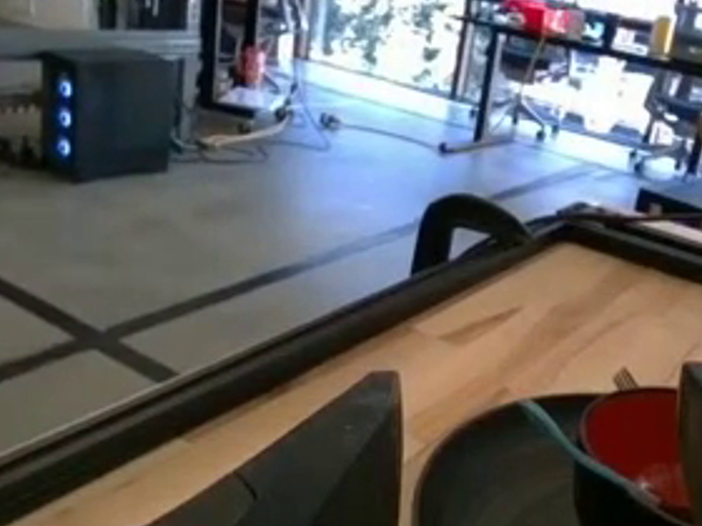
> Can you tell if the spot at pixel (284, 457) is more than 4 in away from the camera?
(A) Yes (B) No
B
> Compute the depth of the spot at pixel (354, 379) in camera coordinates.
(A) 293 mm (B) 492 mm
B
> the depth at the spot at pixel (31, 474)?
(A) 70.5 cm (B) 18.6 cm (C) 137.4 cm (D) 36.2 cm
D
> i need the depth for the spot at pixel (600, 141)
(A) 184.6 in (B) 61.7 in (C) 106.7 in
A
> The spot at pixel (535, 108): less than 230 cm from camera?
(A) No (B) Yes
A
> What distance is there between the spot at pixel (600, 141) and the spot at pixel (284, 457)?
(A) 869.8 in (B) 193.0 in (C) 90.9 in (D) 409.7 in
B
